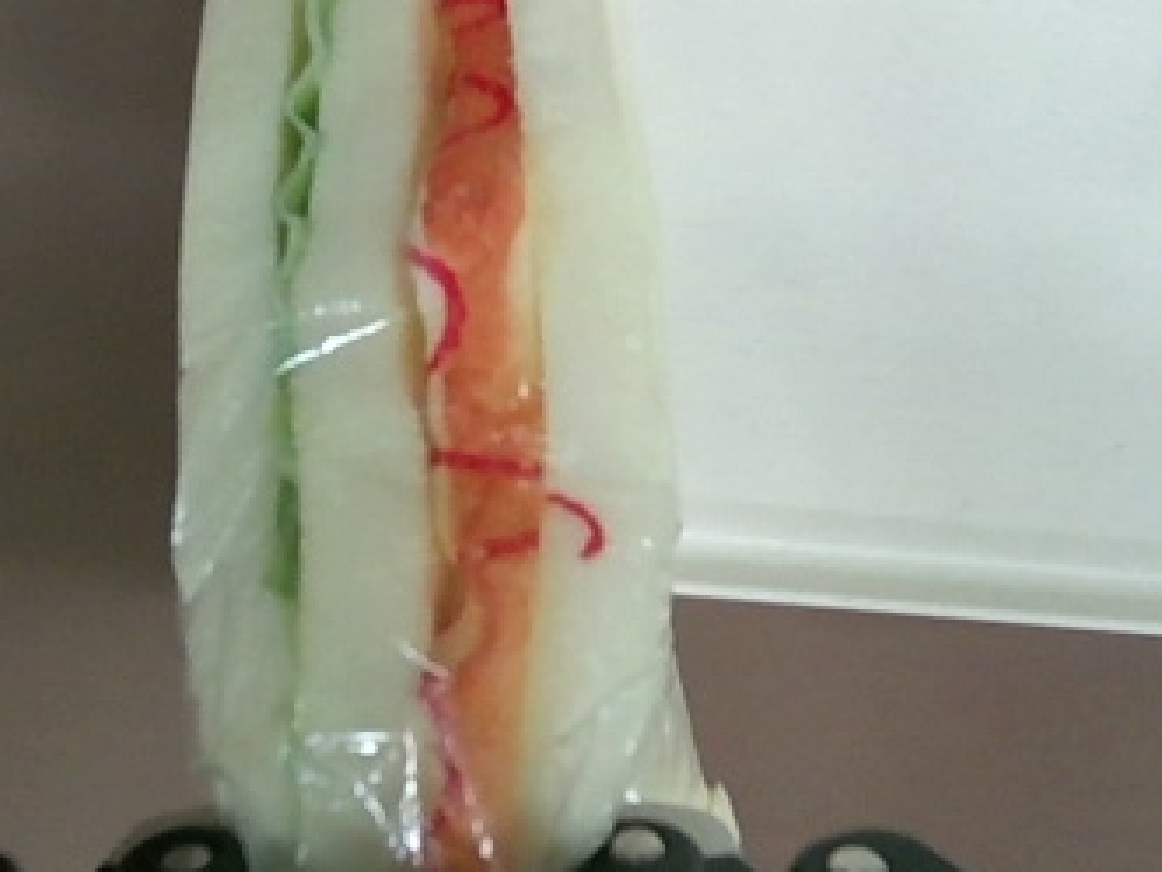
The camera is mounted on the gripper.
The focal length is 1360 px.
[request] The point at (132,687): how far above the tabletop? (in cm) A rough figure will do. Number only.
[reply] 0
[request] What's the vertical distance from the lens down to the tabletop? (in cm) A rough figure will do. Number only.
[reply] 28
